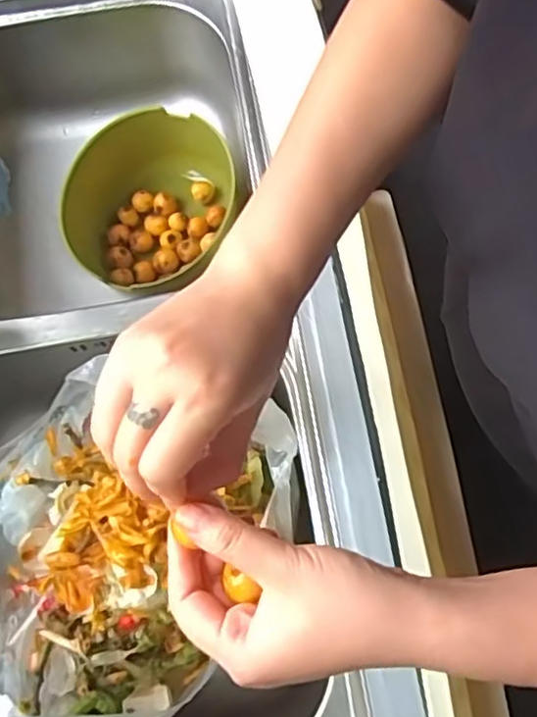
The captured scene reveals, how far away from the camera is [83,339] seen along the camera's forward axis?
575mm

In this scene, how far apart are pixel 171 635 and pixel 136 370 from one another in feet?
0.928

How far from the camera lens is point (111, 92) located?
751 millimetres

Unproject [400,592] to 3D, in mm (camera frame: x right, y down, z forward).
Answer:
(57, 100, 281)

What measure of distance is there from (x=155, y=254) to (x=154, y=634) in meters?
0.406

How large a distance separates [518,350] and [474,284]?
52 mm

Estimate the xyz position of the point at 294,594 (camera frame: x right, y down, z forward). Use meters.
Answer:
(0.011, 0.101, 0.283)

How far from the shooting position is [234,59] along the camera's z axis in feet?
2.081

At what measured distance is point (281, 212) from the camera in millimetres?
308

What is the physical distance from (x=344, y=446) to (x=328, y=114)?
10.91 inches

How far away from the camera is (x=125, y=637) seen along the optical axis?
18.75 inches

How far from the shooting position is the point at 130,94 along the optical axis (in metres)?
0.753

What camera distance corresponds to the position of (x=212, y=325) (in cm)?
28.4

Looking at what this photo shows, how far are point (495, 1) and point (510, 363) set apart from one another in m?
0.166

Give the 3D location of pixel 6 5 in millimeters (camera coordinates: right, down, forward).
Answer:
(-259, -352, 636)

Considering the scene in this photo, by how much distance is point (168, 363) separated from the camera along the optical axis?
0.890ft

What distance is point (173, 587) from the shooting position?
307 mm
